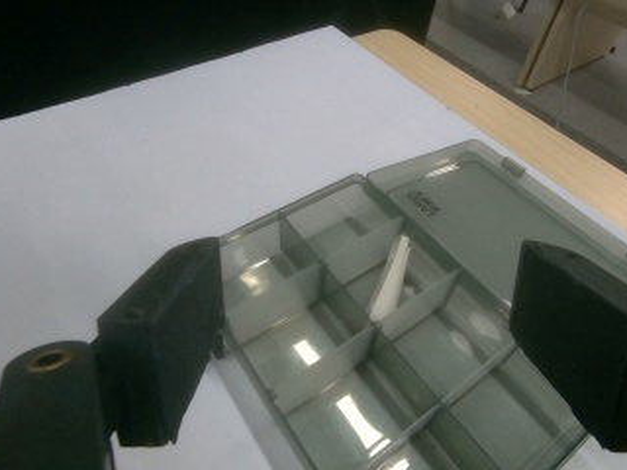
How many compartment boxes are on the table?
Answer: One.
Between the leaning white strip at <388, 281> and the point at <459, 235>, what's the distance? (in centimeters) Reply in plain English.
Answer: Just about 8.0 cm.
How much is the distance from the point at <398, 220> to the point at <437, 318>? (in centimeters) Reply in plain English.
Answer: About 6.7 cm.
How long would a straight line from the point at <243, 94> to the point at <214, 140> be? (in centimeters) Reply in plain English.
Answer: Looks like 7.3 cm.
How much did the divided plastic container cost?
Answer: Can't tell from the photo.
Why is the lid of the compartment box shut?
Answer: It isn't shut; the lid is open.
How far does the camera sit from the leaning white strip at <388, 281>? (in centimeters) Reply in plain English.
Answer: It's 26.0 cm away.
